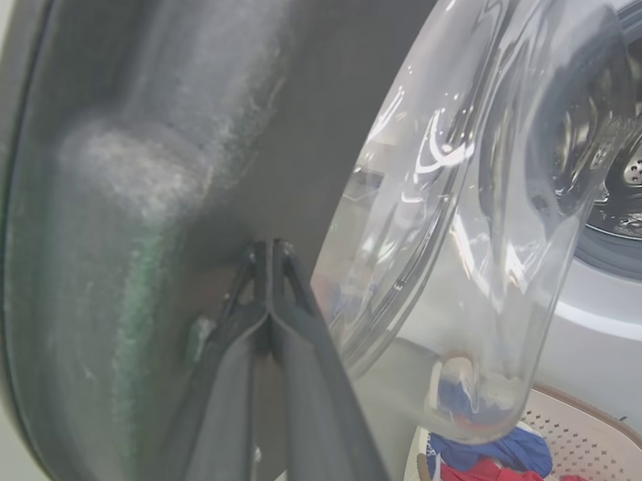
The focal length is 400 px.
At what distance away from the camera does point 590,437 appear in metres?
0.567

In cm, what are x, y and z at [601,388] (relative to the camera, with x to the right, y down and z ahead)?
(41.0, 21.8, 60.7)

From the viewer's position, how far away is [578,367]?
1.970 feet

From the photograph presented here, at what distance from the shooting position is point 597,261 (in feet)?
1.724

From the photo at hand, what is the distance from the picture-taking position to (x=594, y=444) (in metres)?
0.567

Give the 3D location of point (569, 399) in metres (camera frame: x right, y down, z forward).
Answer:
(0.338, 0.217, 0.564)

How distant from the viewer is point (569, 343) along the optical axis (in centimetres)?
58.5

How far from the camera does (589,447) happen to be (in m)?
0.573

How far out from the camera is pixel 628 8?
14.97 inches

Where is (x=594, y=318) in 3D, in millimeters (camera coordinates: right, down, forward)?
(368, 106, 559)

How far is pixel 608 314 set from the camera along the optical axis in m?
0.554

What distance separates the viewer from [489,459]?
0.549 m
